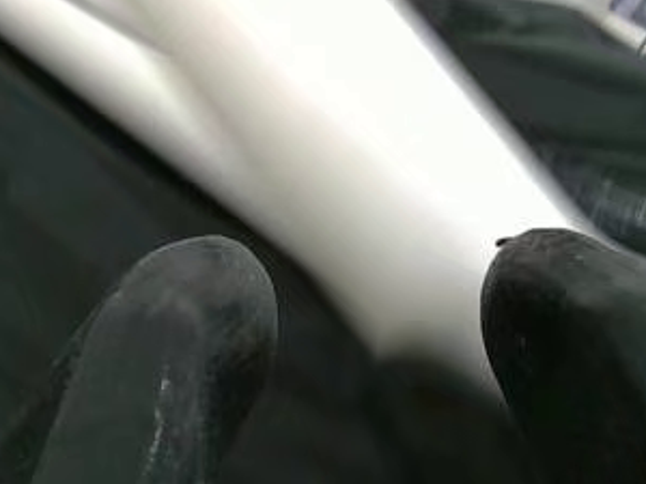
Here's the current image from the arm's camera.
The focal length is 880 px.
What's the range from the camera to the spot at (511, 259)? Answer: 3.8 inches.
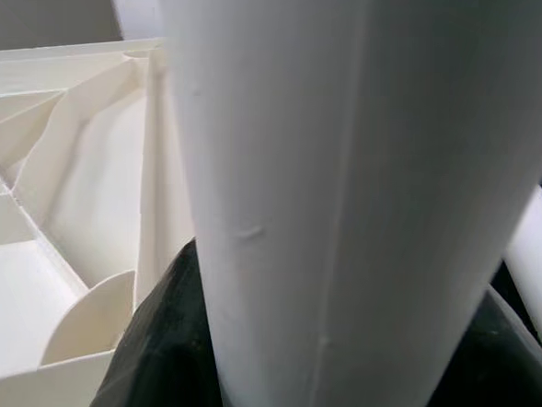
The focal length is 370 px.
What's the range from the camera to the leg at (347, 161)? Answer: 1.7 inches.
